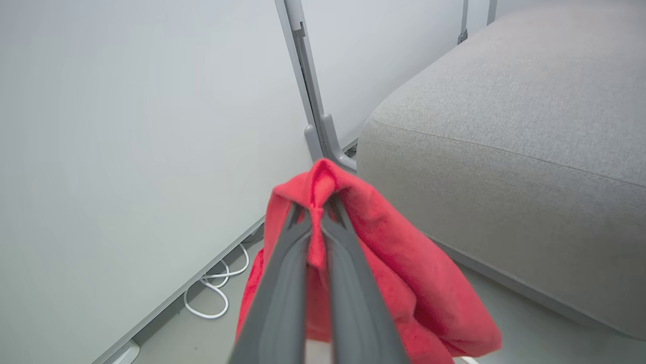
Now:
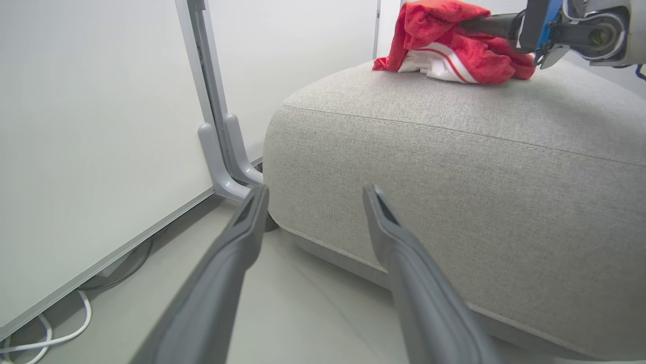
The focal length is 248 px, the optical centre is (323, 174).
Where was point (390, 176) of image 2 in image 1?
[458, 183]
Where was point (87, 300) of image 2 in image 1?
[244, 250]
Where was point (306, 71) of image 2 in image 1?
[388, 58]
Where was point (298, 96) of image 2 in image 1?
[384, 112]
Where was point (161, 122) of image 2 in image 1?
[281, 130]
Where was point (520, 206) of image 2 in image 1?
[562, 215]
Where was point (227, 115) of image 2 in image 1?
[323, 115]
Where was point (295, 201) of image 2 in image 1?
[383, 193]
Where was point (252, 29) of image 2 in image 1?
[341, 37]
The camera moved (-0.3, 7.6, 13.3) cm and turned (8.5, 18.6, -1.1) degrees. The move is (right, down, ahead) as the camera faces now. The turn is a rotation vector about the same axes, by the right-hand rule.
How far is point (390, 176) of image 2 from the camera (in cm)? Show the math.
In image 1: (458, 183)
Lens distortion: small
Without the rotation = (458, 183) rotated by (-8.5, -18.6, 1.1) degrees = (367, 219)
Shift in y = 219 - 176 = 43 px
Pixels from centre = 219 - 174 = 45 px
Depth = (focal length * move down - pixels from centre * move ahead) / shift = (248 * 7.6 - 45 * 13.3) / 43 = (1884.8 - 598.5) / 43 = 1286.3 / 43 = 29.9 cm
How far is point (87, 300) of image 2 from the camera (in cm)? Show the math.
In image 1: (244, 250)
Lens distortion: too large to triangulate
Estimated depth ~ 44.8 cm
